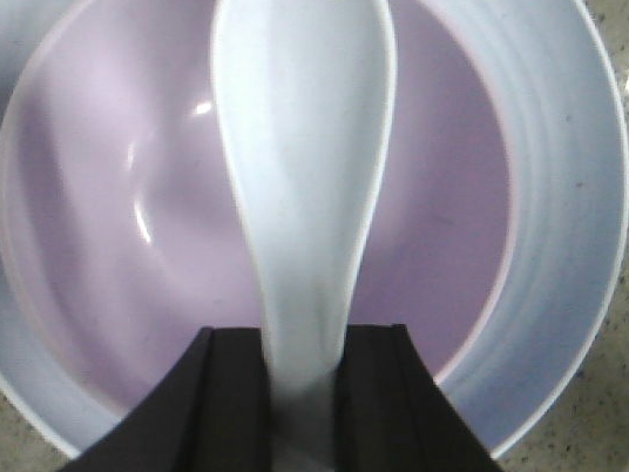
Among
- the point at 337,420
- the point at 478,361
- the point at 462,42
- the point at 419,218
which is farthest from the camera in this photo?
the point at 478,361

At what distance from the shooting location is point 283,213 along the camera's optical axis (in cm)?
11.1

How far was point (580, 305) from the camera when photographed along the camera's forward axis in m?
0.20

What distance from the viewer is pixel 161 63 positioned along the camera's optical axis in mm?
179

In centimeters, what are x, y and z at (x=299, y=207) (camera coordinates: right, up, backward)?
(-0.3, 0.5, -11.1)

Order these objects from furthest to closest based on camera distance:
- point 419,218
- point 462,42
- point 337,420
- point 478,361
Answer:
point 478,361, point 419,218, point 462,42, point 337,420

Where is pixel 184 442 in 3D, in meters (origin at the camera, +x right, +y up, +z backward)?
(-0.017, -0.027, -0.077)

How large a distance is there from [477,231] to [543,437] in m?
0.10

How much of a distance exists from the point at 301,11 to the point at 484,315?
8.9cm

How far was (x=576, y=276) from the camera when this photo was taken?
0.20 metres

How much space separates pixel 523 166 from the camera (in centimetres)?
21.5

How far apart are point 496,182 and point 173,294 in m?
0.10

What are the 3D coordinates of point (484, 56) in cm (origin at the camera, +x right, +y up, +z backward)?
(6.2, 6.6, -21.5)

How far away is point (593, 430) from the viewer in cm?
22.5

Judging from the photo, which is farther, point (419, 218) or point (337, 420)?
point (419, 218)

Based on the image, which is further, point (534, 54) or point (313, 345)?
point (534, 54)

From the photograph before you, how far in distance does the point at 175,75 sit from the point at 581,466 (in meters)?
0.20

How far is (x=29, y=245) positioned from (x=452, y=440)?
117 millimetres

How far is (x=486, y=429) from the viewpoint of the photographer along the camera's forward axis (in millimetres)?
187

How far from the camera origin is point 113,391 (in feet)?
0.48

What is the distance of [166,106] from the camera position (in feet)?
0.62

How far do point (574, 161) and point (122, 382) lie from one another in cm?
16.5
